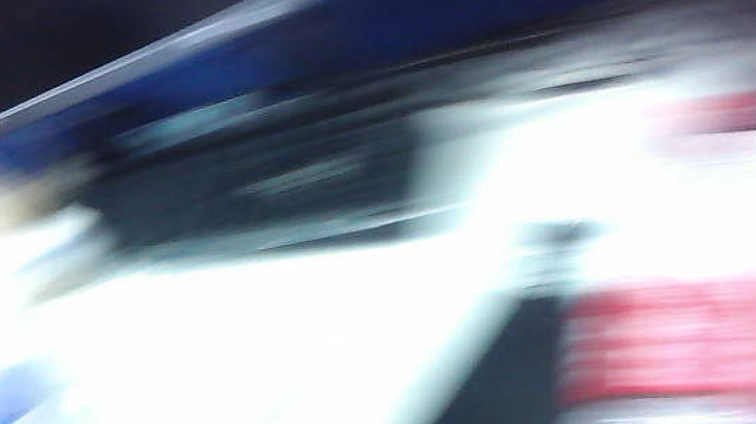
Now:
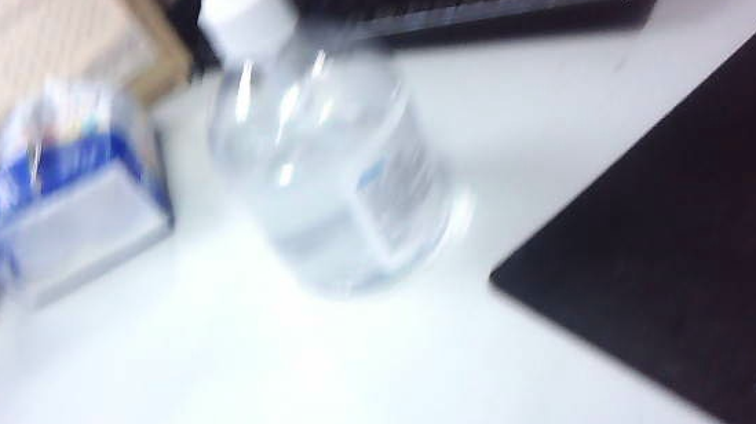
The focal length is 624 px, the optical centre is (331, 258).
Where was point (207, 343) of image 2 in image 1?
out of view
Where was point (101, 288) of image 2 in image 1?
out of view
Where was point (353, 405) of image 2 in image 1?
out of view
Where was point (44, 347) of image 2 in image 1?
out of view
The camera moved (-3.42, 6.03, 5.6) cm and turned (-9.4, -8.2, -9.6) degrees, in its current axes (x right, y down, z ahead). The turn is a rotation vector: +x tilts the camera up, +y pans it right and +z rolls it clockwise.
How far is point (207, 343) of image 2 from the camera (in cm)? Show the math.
In image 1: out of view, so can't triangulate
Depth ≈ 29.2 cm
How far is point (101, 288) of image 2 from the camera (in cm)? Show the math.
In image 1: out of view, so can't triangulate
Depth ≈ 36.4 cm
